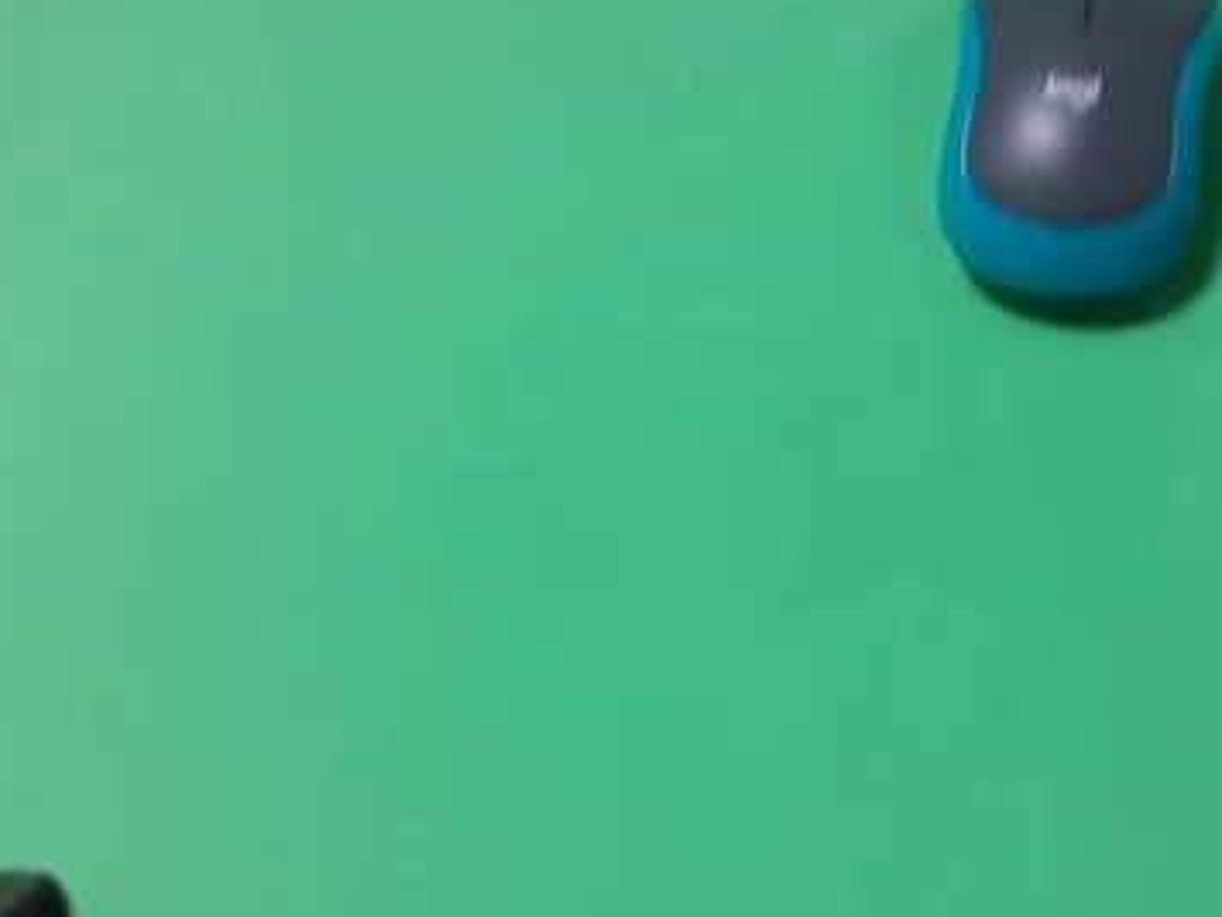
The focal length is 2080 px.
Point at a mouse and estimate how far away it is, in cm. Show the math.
Location: (1093, 32)
Endpoints: (952, 97), (1202, 138)
Size in pixels = sqrt((1202 - 952)^2 + (138 - 97)^2) = 253 px
Real size ≈ 5.3 cm
Depth = focal length * real size / size in pixels = 2080 * 5.3 / 253 = 43.6 cm
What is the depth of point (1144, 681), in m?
0.41
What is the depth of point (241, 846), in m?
0.40
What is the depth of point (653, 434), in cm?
44.0
